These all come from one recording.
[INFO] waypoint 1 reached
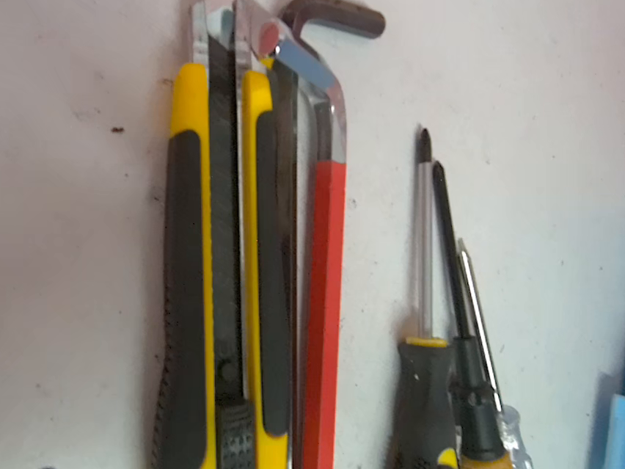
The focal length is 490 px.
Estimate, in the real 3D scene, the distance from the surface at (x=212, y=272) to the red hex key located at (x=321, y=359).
0.048 metres

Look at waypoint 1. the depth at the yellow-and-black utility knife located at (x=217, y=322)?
0.136 metres

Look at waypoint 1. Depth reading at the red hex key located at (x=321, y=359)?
0.162 metres

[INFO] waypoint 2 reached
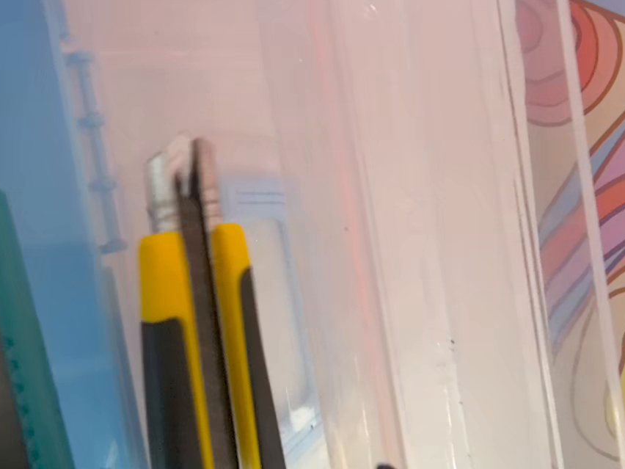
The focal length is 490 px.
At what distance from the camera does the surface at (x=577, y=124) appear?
0.493 metres

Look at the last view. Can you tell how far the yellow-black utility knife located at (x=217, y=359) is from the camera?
0.126 metres

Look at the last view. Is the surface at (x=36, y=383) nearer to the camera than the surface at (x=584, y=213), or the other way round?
The surface at (x=36, y=383)

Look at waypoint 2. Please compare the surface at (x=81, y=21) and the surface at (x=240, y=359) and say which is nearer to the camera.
The surface at (x=240, y=359)

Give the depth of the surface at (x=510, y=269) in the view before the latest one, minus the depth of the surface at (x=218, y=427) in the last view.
0.114 metres

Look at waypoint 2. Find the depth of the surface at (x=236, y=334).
0.127 metres

